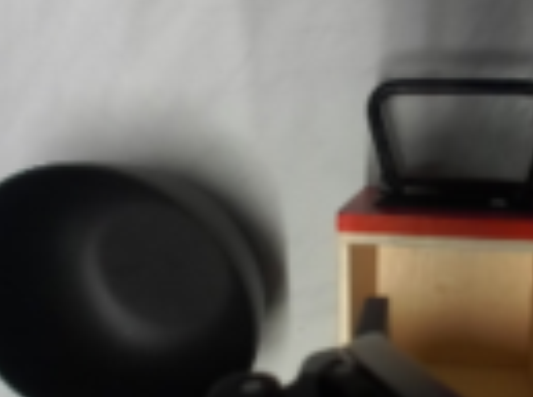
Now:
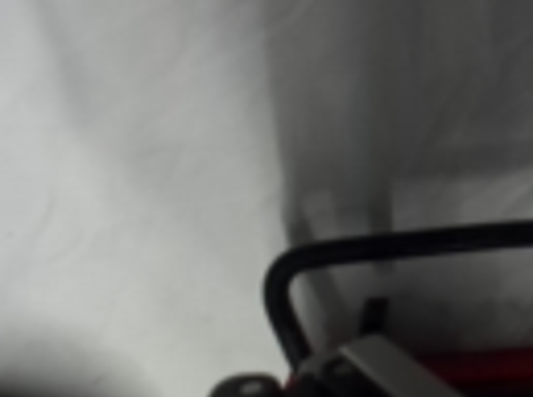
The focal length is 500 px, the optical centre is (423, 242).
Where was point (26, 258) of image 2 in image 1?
[226, 89]
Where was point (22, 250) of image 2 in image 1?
[225, 83]
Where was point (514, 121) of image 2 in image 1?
[519, 34]
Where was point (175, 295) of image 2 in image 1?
[305, 124]
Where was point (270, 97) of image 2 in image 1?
[384, 4]
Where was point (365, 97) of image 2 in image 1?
[437, 10]
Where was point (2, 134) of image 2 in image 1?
[234, 10]
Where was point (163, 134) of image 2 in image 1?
[321, 20]
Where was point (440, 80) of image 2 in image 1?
[479, 5]
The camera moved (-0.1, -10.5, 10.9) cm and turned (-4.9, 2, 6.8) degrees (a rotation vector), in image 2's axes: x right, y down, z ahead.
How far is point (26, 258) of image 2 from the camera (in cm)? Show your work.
In image 1: (226, 89)
Lens distortion: small
With the camera's turn undone = (226, 89) rotated by (4.9, -2, -6.8) degrees = (179, 65)
Parallax in y = 65 − 258 = -193 px
Pixels from centre = 65 − 242 = -177 px
Depth = (focal length × move down − pixels from centre × move ahead) / parallax = (500 × (-10.5) − (-177) × 10.9) / (-193) = (-5250 − (-1929.3)) / (-193) = -3320.7 / (-193) = 17.2 cm
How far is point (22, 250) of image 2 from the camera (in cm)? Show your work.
In image 1: (225, 83)
Lens distortion: small
With the camera's turn undone = (225, 83) rotated by (4.9, -2, -6.8) degrees = (177, 59)
Parallax in y = 59 − 250 = -191 px
Pixels from centre = 59 − 242 = -183 px
Depth = (focal length × move down − pixels from centre × move ahead) / parallax = (500 × (-10.5) − (-183) × 10.9) / (-191) = (-5250 − (-1994.7)) / (-191) = -3255.3 / (-191) = 17.0 cm
